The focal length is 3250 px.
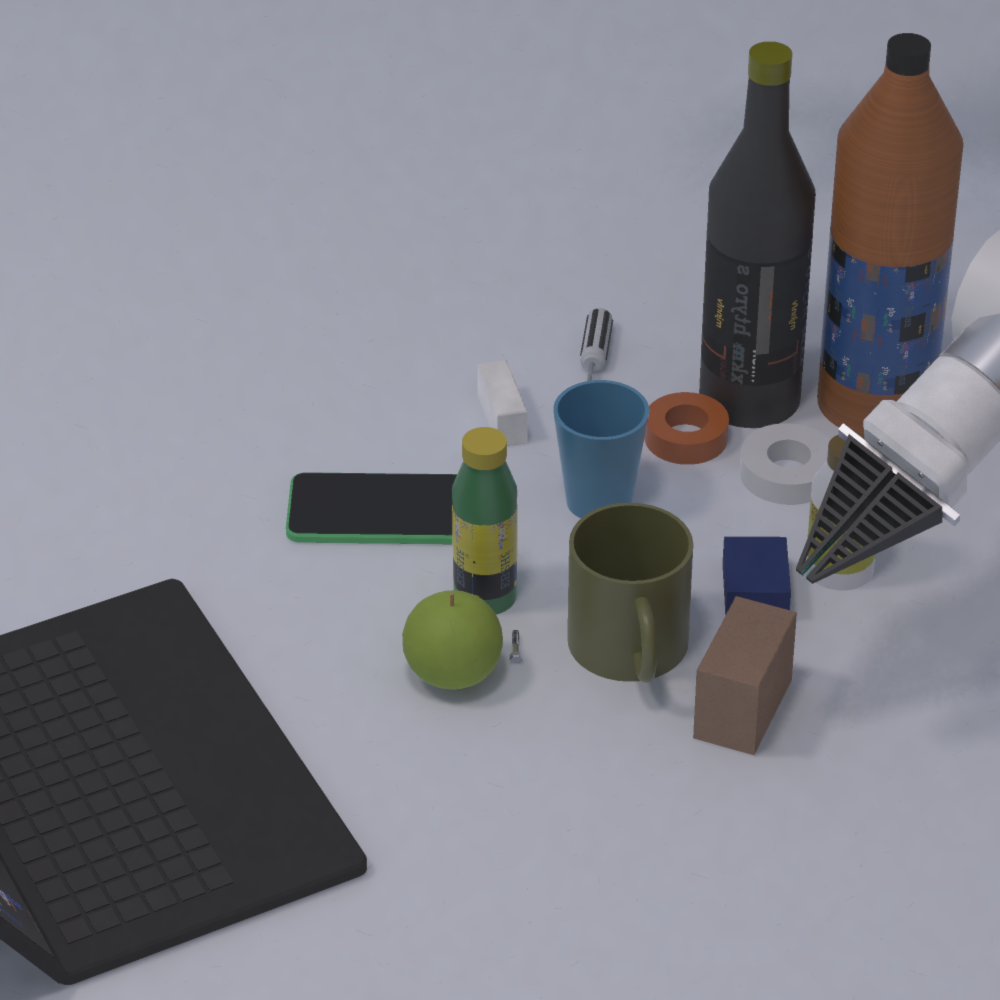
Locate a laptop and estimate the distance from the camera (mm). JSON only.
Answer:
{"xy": [146, 789], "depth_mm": 2100}

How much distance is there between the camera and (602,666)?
219.2 centimetres

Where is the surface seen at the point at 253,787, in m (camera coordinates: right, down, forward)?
(-0.159, 0.186, 2.102)

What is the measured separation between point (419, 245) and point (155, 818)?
26.10 inches

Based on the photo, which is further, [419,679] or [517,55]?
[517,55]

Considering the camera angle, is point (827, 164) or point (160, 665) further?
point (827, 164)

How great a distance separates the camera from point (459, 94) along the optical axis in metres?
2.748

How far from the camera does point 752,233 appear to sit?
90.20 inches

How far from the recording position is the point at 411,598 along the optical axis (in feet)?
7.413

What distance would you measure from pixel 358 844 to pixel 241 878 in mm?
79

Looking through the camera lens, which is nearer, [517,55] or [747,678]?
[747,678]

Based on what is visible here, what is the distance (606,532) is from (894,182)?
0.316 metres

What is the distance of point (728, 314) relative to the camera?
2344 millimetres

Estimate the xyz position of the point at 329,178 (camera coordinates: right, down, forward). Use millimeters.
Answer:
(-139, -262, 2653)

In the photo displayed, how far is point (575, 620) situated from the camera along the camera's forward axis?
86.18 inches

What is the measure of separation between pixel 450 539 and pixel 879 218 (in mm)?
376

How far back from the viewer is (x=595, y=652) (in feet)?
7.177

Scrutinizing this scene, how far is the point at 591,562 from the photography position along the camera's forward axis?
7.282 ft
